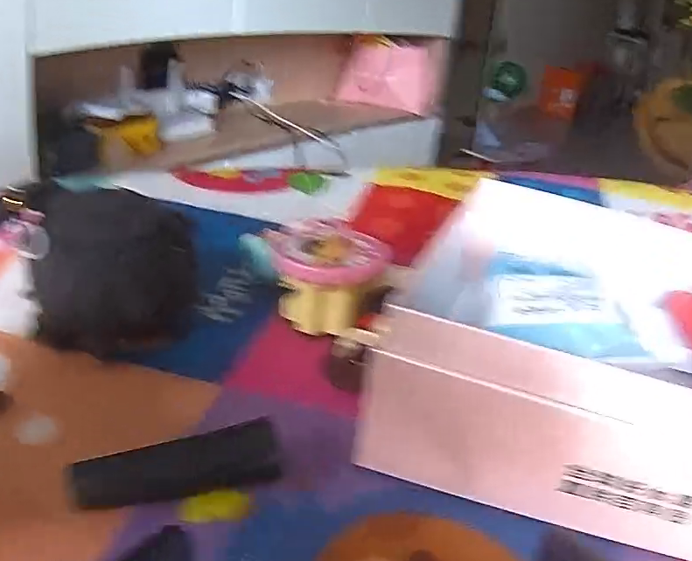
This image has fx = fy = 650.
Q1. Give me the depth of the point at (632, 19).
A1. 500.0 cm

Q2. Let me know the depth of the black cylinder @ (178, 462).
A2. 21.0 cm

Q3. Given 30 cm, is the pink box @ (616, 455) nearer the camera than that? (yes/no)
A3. yes

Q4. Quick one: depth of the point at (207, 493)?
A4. 21.5 cm

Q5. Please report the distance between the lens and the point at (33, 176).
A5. 119.3 cm

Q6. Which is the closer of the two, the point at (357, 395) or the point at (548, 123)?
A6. the point at (357, 395)

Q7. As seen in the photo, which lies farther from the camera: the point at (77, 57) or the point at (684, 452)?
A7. the point at (77, 57)

